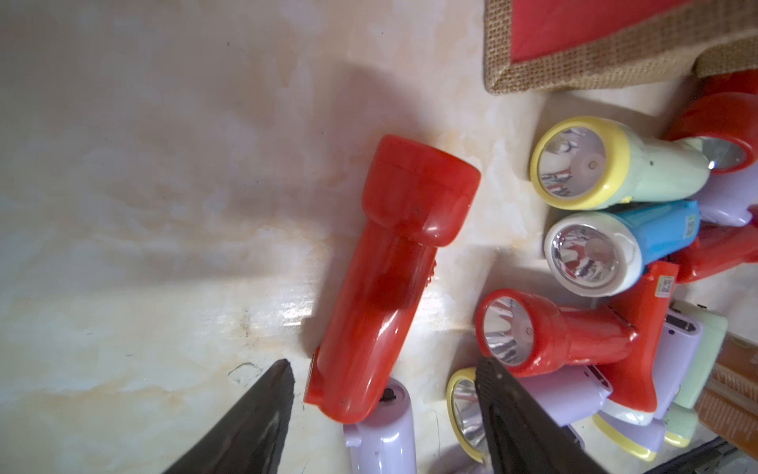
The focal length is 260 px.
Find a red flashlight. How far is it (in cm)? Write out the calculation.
Position in the image: (394, 263)
Endpoints: (338, 422), (434, 148)
Size in the image = √((434 - 338)² + (422 - 148)²) = 290 px
Actual size ≈ 12.0 cm
Distance = focal length · actual size / size in the image = 260 · 12.0 / 290 = 10.8 cm
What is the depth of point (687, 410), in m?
0.246
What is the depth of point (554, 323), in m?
0.146
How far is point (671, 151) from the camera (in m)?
0.152
